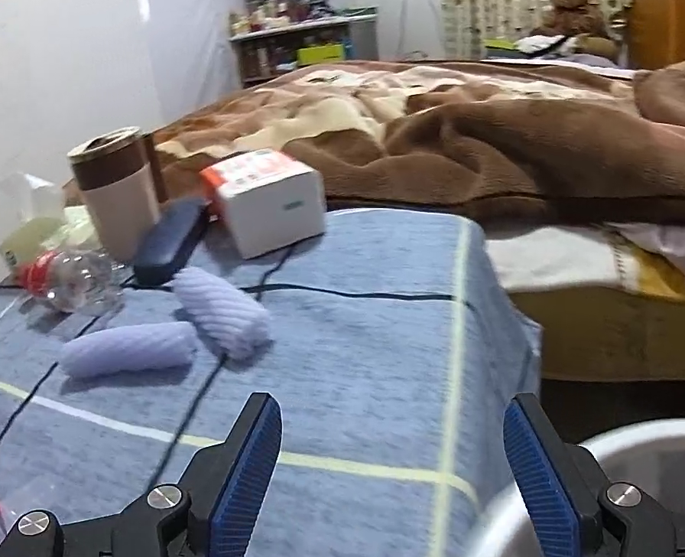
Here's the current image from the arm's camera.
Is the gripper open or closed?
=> The gripper is open.
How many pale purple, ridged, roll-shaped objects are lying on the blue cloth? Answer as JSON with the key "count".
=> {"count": 2}
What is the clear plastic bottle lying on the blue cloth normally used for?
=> It is normally used for holding a drink, such as water.
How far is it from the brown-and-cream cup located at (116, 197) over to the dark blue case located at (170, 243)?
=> The distance of the brown-and-cream cup located at (116, 197) from the dark blue case located at (170, 243) is about 3.1 inches.
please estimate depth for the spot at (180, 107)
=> From the viewpoint of this photo, the spot at (180, 107) is 80.2 inches away.
